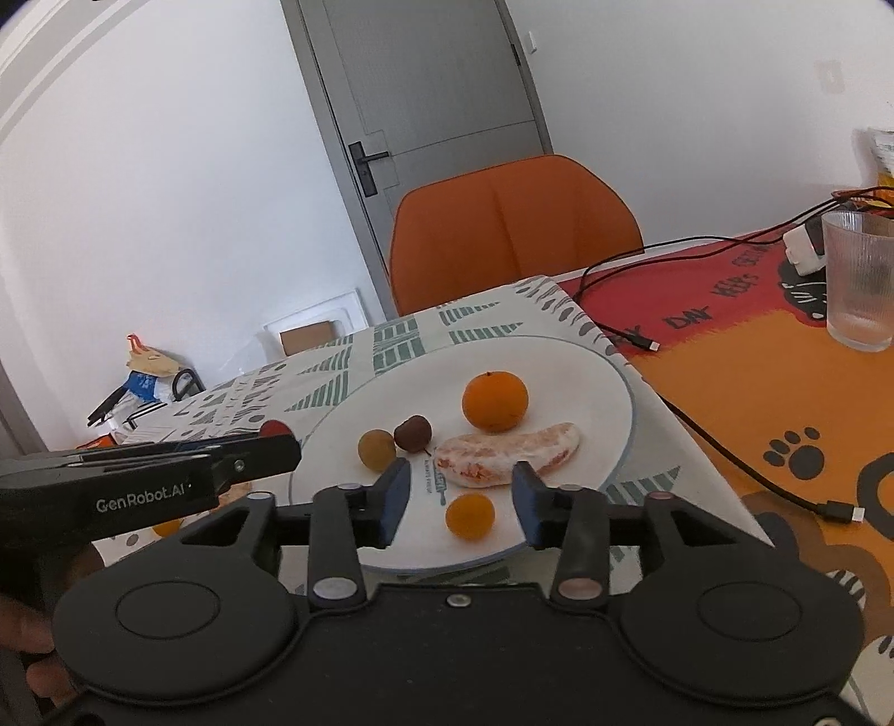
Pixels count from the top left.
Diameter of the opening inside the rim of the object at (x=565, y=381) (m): 0.189 meters
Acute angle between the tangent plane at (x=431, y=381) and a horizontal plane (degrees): 37 deg
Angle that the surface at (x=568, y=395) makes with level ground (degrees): 35 deg
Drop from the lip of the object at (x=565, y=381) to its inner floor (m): 0.034 meters
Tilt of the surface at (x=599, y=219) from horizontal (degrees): 65 deg
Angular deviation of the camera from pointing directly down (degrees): 64 deg
